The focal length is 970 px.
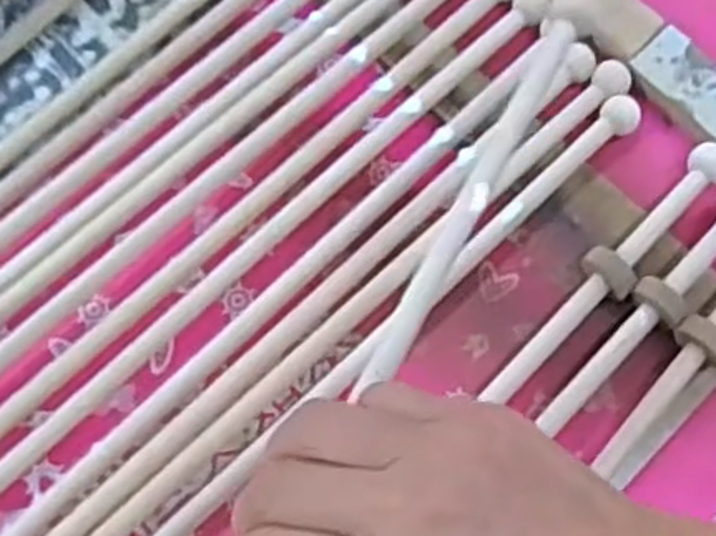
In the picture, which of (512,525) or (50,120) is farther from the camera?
(50,120)

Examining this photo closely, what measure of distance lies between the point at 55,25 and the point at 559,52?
0.891 feet

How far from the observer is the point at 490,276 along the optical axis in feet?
1.449

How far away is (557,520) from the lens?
279mm

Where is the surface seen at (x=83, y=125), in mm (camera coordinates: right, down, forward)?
(-129, -68, 489)

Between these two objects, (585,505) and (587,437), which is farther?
(587,437)

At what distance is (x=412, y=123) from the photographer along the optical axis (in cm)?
46.3

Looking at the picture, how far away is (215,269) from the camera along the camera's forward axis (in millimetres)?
456

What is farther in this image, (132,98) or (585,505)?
(132,98)

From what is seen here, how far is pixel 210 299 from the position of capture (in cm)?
45.2

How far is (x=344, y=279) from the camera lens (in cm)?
44.3

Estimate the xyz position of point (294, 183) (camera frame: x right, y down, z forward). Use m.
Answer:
(-0.028, -0.040, 0.464)

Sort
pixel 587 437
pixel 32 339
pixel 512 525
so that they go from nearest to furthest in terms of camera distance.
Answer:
pixel 512 525, pixel 587 437, pixel 32 339

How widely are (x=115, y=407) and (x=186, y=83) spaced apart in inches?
6.32

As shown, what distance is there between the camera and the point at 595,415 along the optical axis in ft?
1.354

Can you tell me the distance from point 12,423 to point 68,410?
0.024 m

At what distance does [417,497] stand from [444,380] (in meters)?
0.156

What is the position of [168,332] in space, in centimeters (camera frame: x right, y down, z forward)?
(-8.3, 2.9, 44.9)

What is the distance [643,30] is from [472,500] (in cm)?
27.9

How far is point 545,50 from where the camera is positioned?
36.5 centimetres

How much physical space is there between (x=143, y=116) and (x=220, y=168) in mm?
48

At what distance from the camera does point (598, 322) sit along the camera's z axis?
1.396 feet

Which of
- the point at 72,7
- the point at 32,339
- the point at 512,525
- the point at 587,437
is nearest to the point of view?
the point at 512,525
